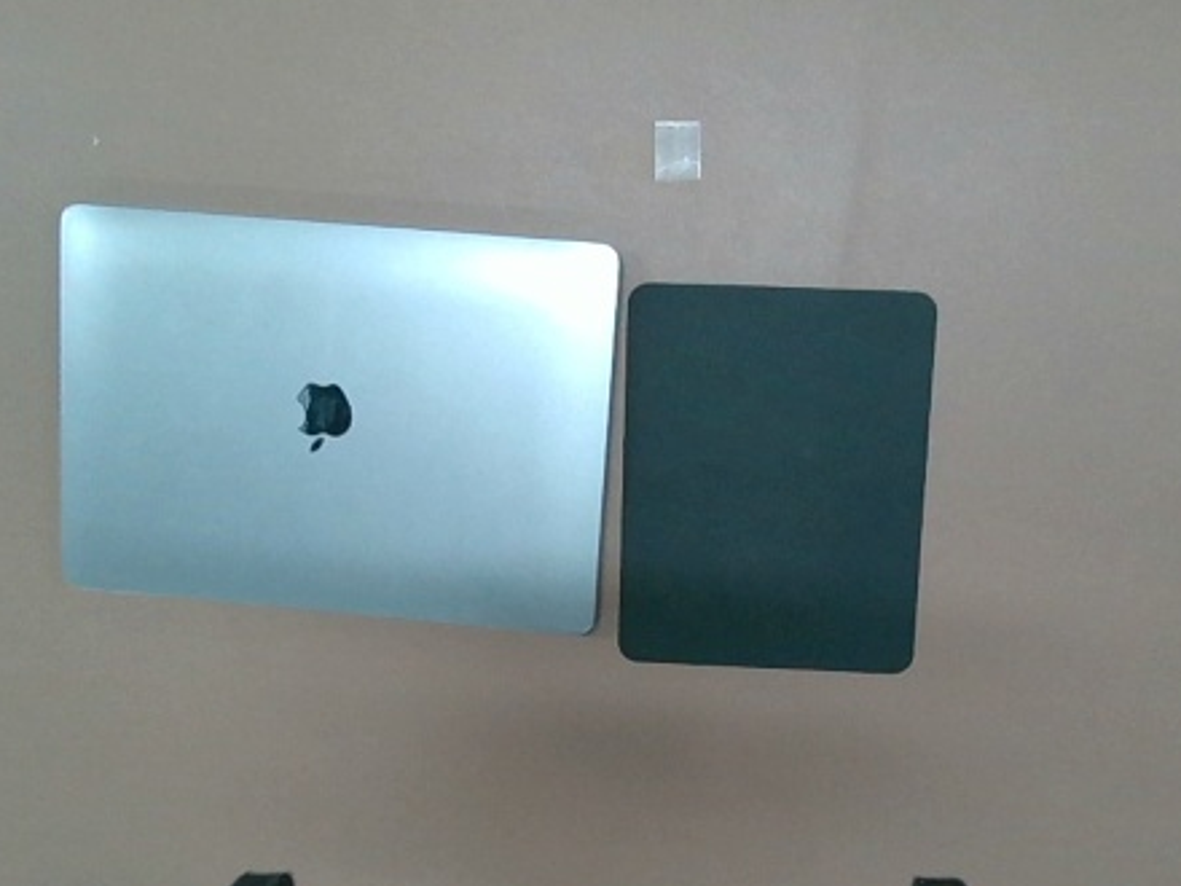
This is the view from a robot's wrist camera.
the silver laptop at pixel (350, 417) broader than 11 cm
Yep
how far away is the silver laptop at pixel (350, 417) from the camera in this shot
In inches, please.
22.1 in
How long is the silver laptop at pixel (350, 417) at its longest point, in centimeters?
30.3 cm
